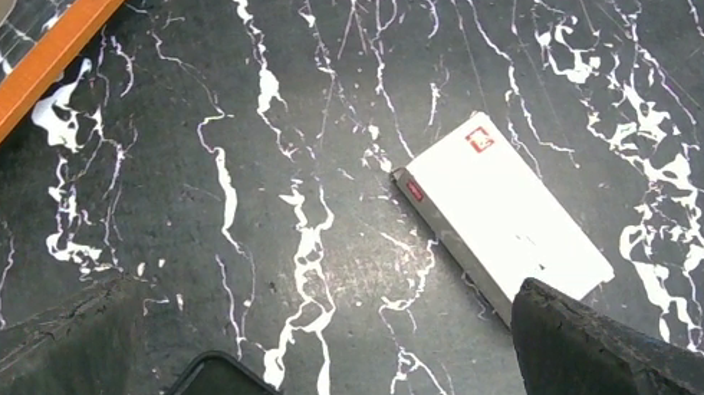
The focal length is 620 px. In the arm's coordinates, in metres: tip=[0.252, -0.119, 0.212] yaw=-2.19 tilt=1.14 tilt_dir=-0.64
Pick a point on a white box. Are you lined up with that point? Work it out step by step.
White box: pixel (500, 219)
Going straight down, the gripper lands at: (314, 343)
Gap right in the image ≈ 0.095 m
Gap up in the image ≈ 0.062 m
Image right, in the arm's axes = (cos(yaw), sin(yaw)) = (cos(-2.19), sin(-2.19)) = (-0.580, -0.814)
Image up, in the arm's axes = (-sin(yaw), cos(yaw)) = (0.814, -0.580)
Move = gap right * image right + gap up * image up = 0.095 * (-0.580, -0.814) + 0.062 * (0.814, -0.580) = (-0.005, -0.113) m
Target = tip + move = (0.252, -0.119) + (-0.005, -0.113) = (0.247, -0.232) m
Distance to move = sqrt((-0.005)^2 + (-0.113)^2) = 0.113 m
Lined up (within 0.02 m)? 0.113 >= 0.02, so no
